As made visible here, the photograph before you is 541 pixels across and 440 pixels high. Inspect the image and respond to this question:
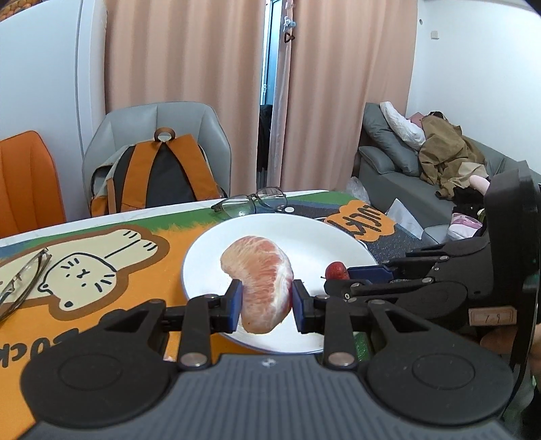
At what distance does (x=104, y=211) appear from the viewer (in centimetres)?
54.2

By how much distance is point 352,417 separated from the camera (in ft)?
0.127

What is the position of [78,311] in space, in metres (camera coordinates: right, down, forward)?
(-0.203, 0.092, 0.202)

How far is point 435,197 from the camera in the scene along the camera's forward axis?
4.676 feet

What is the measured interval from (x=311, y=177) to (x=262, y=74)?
848 millimetres

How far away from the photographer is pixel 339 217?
425 millimetres

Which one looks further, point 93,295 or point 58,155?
point 58,155

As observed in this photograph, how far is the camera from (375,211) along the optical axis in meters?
0.458

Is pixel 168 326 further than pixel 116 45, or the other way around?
pixel 116 45

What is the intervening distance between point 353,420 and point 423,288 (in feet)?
0.422

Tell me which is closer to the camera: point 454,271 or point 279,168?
point 454,271

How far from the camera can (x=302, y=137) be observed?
161.7 cm

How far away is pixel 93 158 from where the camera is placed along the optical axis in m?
0.587

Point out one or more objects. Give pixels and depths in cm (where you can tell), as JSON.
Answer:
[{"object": "red fruit", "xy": [335, 271], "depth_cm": 23.0}, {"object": "peeled pink pomelo segment", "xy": [260, 281]}, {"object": "white plate", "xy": [311, 234], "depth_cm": 31.7}]

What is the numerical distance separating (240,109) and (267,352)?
144.6 cm

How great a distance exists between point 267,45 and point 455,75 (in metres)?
1.710

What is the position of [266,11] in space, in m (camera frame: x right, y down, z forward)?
(-0.003, -1.313, 1.120)

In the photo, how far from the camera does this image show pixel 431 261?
0.565 feet
